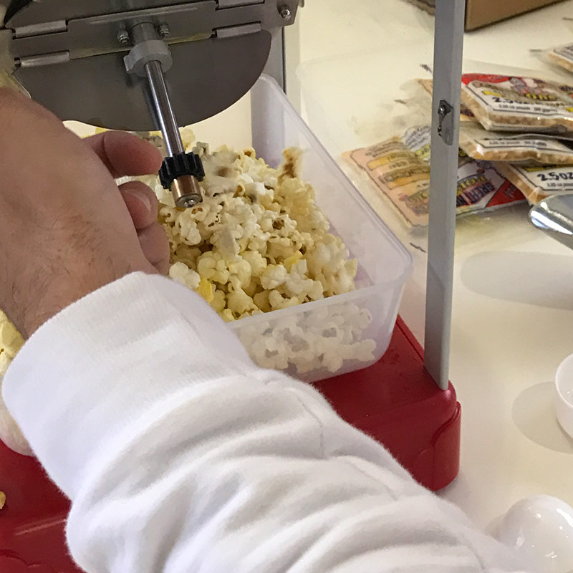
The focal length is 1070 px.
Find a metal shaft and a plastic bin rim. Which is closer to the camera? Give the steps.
Metal shaft: pixel (165, 111), depth ≈ 48.1 cm
Plastic bin rim: pixel (348, 181), depth ≈ 65.1 cm
Depths: 48.1 < 65.1
Closer: metal shaft
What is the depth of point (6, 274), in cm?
44.0
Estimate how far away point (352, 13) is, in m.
0.641
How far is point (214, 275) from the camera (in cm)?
58.4
